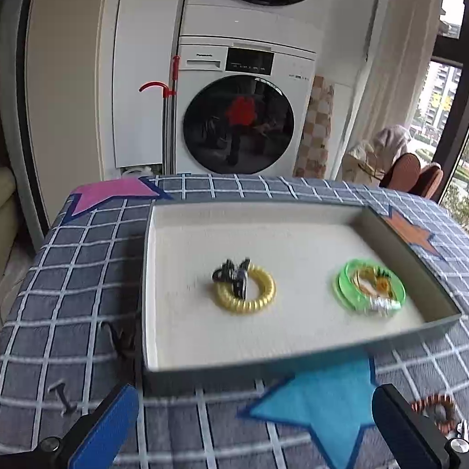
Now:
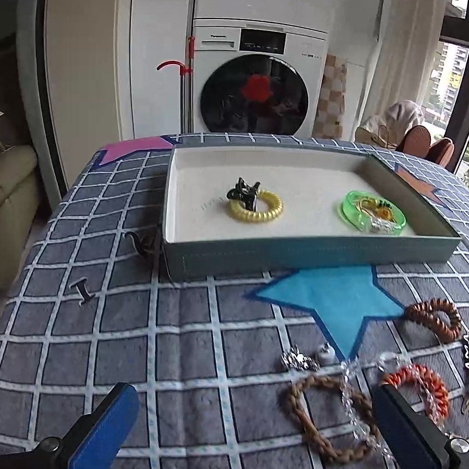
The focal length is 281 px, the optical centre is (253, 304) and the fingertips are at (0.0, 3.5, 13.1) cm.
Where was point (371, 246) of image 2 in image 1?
[370, 343]
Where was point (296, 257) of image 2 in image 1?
[291, 363]
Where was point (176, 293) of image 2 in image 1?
[163, 412]
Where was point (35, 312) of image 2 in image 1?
[16, 419]
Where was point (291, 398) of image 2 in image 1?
out of view
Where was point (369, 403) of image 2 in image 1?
out of view
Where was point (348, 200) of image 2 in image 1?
[345, 273]
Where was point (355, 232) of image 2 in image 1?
[352, 317]
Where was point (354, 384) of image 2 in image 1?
out of view
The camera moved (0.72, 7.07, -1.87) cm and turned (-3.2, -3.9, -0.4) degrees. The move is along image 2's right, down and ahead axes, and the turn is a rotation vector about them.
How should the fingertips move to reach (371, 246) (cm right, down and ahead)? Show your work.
Match in image 1: (370, 343)
Lens distortion: too large to triangulate
Depth by eye ≈ 21.7 cm
Right of the camera ≈ 9.8 cm
Down from the camera ≈ -4.9 cm
Offset = (right, down, depth) - fingertips = (9.8, -4.9, 21.7) - (0.0, 3.5, 13.1) = (9.8, -8.4, 8.6) cm
Is that point where the fingertips would close? no
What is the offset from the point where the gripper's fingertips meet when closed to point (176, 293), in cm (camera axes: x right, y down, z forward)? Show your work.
Match in image 1: (163, 412)
Lens distortion: too large to triangulate
Depth by eye ≈ 19.8 cm
Right of the camera ≈ -5.6 cm
Down from the camera ≈ -0.8 cm
Offset = (right, down, depth) - fingertips = (-5.6, -0.8, 19.8) - (0.0, 3.5, 13.1) = (-5.6, -4.3, 6.7) cm
Is that point where the fingertips would close? no
